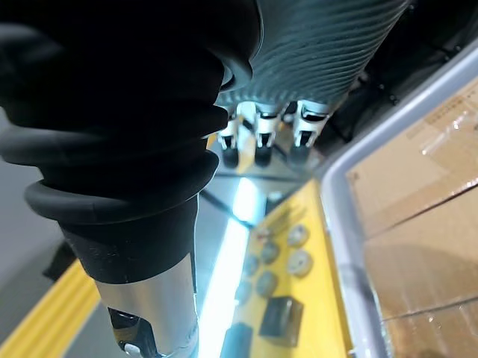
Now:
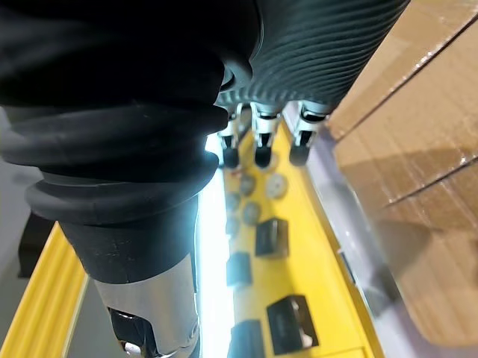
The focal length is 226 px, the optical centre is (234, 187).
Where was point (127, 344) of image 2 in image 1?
on the gripper
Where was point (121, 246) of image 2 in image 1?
on the gripper
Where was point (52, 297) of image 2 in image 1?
[68, 301]
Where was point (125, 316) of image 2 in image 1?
on the gripper
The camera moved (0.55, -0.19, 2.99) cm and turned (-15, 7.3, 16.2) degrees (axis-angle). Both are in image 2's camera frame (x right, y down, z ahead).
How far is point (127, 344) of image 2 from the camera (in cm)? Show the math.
In image 1: it moves with the camera, so can't triangulate
Depth ≈ 7.8 cm
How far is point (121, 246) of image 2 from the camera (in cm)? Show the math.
In image 1: it moves with the camera, so can't triangulate
Depth ≈ 6.0 cm
